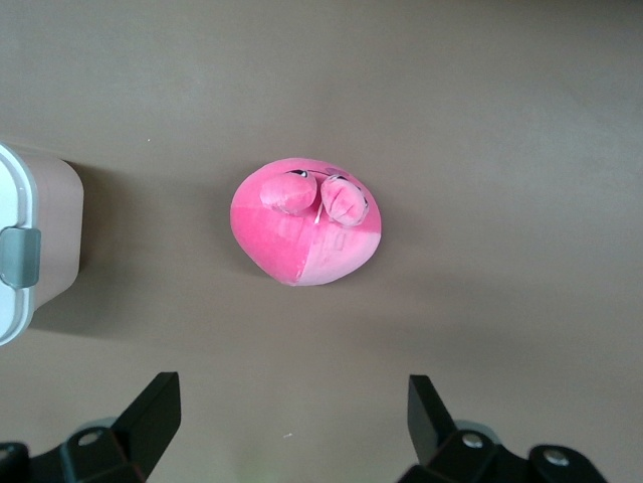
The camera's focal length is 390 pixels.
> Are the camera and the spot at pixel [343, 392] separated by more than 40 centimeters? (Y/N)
Y.
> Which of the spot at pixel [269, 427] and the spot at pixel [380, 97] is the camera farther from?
The spot at pixel [269, 427].
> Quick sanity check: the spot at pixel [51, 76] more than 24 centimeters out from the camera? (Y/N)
Y.
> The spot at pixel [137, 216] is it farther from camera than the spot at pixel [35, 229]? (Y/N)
Y.
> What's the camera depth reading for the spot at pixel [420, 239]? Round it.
56 centimeters.
